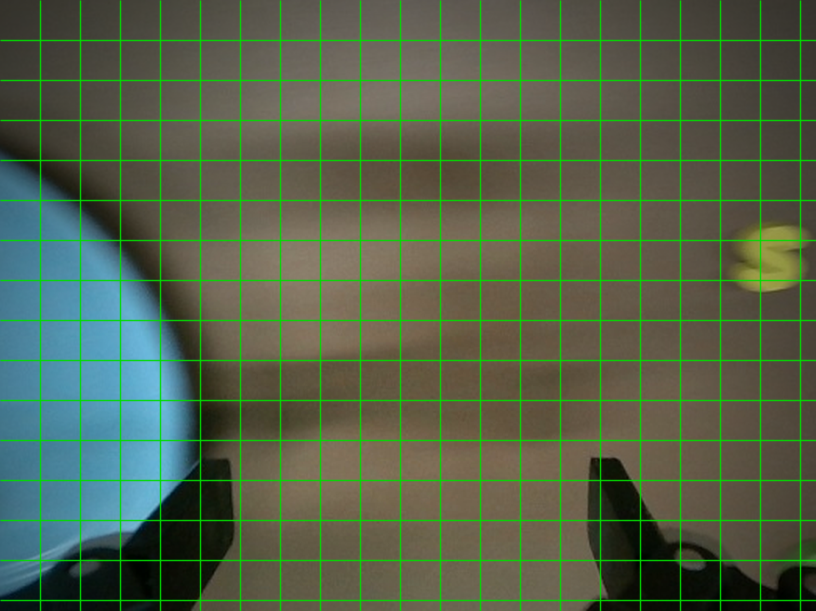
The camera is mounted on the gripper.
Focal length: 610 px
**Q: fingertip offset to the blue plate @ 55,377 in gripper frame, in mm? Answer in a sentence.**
The end effector reaches the blue plate @ 55,377 with its fingertips after moving 131 mm to the left, 10 mm up and 51 mm forward.

